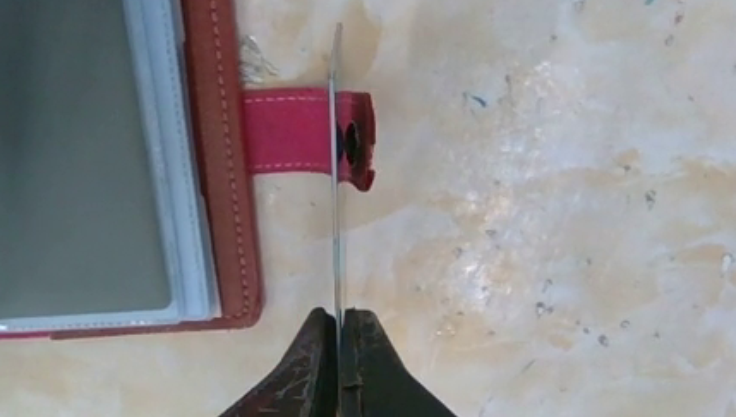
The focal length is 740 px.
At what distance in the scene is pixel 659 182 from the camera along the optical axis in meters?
0.197

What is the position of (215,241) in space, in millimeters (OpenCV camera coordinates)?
(-40, 9, 194)

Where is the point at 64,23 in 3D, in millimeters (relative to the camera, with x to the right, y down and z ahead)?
(-71, -44, 174)

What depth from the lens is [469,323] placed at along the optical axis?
208 mm

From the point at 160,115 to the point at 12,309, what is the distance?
2.73 inches

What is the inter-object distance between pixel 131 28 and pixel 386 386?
11.6 centimetres

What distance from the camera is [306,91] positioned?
0.187 metres

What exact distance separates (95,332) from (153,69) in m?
0.076

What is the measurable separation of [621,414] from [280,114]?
0.433ft

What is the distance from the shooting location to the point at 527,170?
195 mm

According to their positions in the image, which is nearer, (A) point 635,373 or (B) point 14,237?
(B) point 14,237

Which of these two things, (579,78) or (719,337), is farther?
(719,337)

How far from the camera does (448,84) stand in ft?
0.616

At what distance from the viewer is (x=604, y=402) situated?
0.709 ft

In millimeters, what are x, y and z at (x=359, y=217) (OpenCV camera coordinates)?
(-2, 2, 198)

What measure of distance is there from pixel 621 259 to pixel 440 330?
0.054 meters

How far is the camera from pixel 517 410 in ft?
0.709

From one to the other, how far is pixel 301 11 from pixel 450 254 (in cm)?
7.5

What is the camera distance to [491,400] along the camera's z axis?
0.215m

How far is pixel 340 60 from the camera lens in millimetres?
185

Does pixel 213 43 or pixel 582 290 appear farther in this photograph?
pixel 582 290
